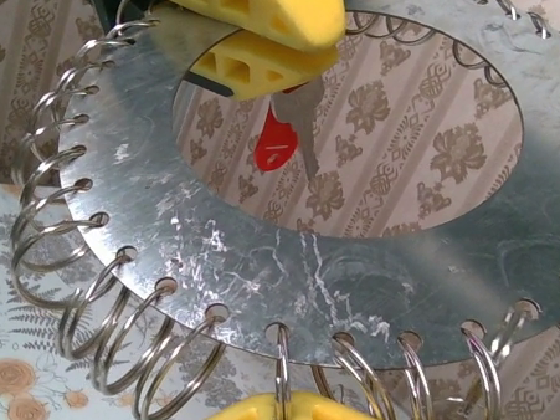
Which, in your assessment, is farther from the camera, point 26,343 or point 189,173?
point 26,343

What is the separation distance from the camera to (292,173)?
74.3 centimetres

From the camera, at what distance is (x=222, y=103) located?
0.844 meters

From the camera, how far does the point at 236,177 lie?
2.682ft

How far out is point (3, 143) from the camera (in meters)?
0.733

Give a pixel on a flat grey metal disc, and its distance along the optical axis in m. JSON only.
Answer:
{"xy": [311, 259], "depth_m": 0.093}

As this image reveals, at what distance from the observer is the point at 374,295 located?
88 mm

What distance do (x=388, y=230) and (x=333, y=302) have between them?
0.567 meters

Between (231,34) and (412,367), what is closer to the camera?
(412,367)

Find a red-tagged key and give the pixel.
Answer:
[276, 141]

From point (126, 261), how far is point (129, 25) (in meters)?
0.080

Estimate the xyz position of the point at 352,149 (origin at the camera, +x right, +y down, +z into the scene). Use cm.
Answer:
(10.0, -8.3, 67.8)

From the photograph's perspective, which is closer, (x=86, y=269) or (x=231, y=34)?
(x=231, y=34)

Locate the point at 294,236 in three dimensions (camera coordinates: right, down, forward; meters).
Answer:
(0.003, 0.005, 0.095)

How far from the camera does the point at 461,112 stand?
58.4 cm

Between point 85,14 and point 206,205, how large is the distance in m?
0.741

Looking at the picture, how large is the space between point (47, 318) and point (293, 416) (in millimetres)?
460

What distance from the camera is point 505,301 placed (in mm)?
88

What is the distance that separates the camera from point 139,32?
0.140 meters
